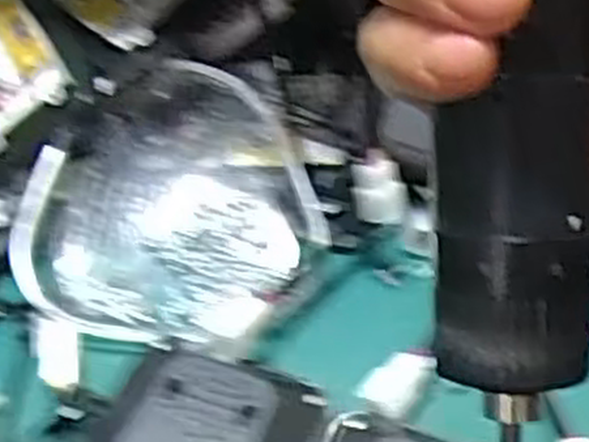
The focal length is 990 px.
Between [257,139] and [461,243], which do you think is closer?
[461,243]

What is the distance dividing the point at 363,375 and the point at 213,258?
104mm

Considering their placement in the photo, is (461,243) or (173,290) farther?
(173,290)

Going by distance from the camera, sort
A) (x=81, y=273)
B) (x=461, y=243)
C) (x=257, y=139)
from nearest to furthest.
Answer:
(x=461, y=243) → (x=81, y=273) → (x=257, y=139)

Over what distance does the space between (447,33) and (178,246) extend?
34.1 cm

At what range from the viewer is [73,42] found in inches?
20.78

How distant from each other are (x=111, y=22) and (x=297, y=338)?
19.5 centimetres

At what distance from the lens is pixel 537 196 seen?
0.618 ft

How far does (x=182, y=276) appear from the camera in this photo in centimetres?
49.6

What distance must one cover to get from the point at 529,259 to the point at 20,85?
0.392m

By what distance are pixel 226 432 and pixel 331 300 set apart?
0.358 ft

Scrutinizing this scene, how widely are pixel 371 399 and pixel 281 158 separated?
5.87 inches

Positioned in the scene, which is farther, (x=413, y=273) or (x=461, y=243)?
(x=413, y=273)

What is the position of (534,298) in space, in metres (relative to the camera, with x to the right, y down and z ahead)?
(0.046, 0.015, 0.189)

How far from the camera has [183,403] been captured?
1.365ft

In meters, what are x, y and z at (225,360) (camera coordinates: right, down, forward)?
(-0.030, 0.061, 0.437)

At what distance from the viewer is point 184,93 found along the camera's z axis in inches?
20.65

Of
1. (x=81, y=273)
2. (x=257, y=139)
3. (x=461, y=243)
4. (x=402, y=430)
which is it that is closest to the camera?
(x=461, y=243)

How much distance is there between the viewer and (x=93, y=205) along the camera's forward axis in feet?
1.676

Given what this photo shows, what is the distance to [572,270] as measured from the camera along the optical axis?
18.9 cm

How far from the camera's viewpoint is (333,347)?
0.464 m

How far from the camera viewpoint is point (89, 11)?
53.4 cm

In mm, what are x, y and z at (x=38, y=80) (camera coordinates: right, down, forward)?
(-134, -73, 520)
